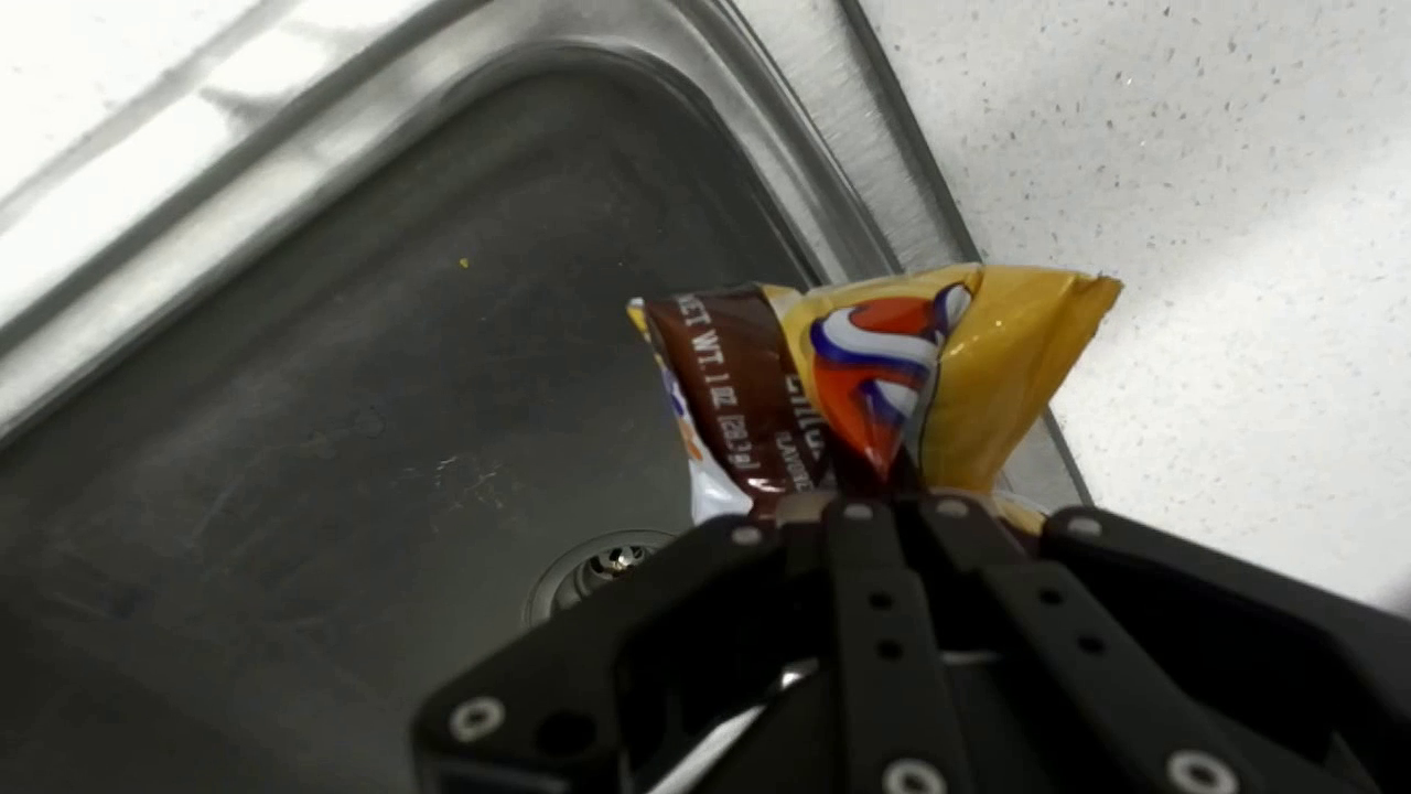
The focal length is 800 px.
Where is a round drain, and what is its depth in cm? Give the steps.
Position in the image: (600, 560)
Endpoints: (526, 604), (653, 530)
Apparent span = sqrt((653 - 526)^2 + (604 - 530)^2) = 147 px
Physical span ≈ 8.4 cm
Distance from the camera = focal length * physical span / apparent span = 800 * 8.4 / 147 = 45.7 cm
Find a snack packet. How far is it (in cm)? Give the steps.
Position in the image: (918, 362)
Endpoints: (676, 411), (1072, 364)
Apparent span = sqrt((1072 - 676)^2 + (411 - 364)^2) = 399 px
Physical span ≈ 7.4 cm
Distance from the camera = focal length * physical span / apparent span = 800 * 7.4 / 399 = 14.8 cm
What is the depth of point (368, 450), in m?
0.387
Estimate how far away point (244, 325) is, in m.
0.345
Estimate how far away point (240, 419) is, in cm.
36.4
